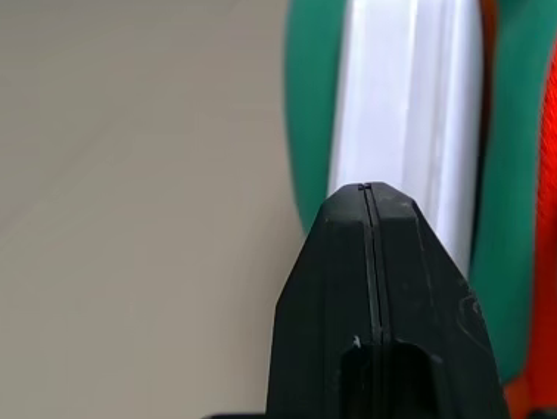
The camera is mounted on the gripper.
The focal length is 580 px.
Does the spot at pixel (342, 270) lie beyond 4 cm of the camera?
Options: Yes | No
Yes
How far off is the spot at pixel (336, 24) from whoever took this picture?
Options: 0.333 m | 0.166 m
0.166 m
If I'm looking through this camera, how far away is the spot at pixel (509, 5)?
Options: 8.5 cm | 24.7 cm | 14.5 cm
14.5 cm
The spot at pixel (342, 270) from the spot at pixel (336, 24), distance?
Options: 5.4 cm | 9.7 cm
9.7 cm
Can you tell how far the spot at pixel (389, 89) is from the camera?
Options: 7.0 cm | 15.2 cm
15.2 cm
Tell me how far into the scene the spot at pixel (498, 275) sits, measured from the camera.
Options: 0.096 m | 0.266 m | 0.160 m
0.160 m
